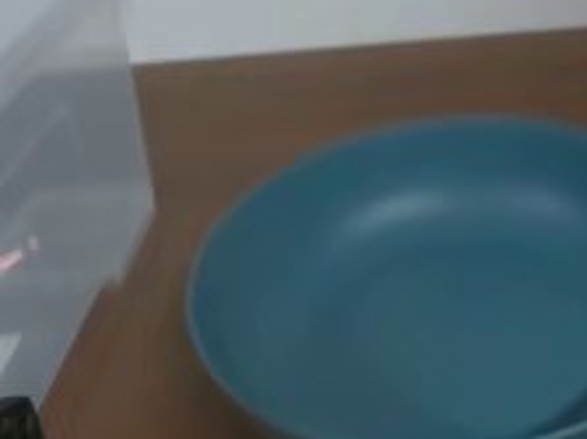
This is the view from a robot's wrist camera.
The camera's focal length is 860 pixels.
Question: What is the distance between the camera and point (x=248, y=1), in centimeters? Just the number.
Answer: 60.7

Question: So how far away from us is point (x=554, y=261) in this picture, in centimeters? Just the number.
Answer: 36.5

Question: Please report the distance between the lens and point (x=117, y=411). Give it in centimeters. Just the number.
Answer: 35.7

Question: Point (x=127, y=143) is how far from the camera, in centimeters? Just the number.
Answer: 43.3

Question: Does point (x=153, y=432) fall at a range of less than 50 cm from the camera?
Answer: yep

